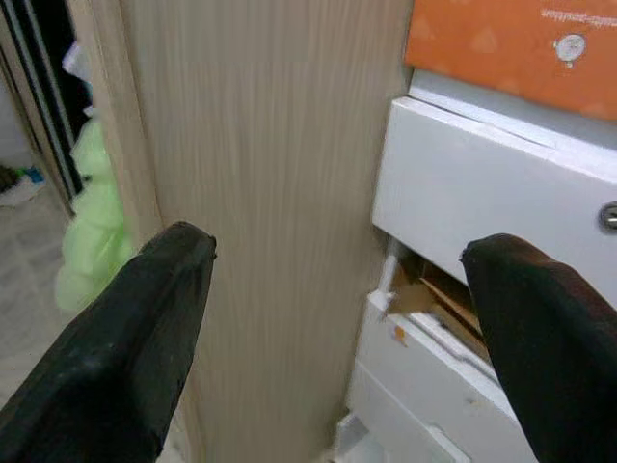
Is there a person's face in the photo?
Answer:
No, there is no face in the photo.
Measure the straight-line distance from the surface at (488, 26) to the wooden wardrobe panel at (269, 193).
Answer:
The distance is about 21.9 cm.
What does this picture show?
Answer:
Two dark gripper fingers are in front of a light wood-grain panel, with white drawers and an orange box on the right and a pale green object on the left.
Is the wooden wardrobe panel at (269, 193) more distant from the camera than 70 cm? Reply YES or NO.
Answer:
NO
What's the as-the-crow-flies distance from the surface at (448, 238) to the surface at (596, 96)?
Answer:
It's about 16.8 cm.
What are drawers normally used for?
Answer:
They are used for storing things.
